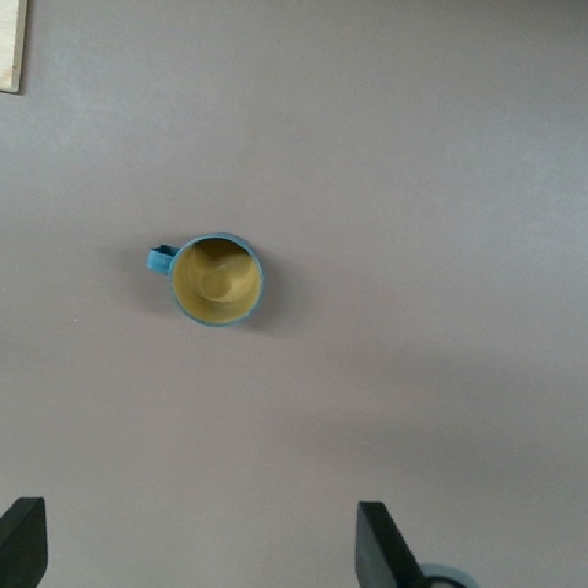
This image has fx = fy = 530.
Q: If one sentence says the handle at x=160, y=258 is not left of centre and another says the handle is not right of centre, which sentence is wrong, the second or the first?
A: the first
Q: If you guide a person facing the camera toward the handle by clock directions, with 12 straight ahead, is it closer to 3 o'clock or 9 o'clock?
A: 3 o'clock
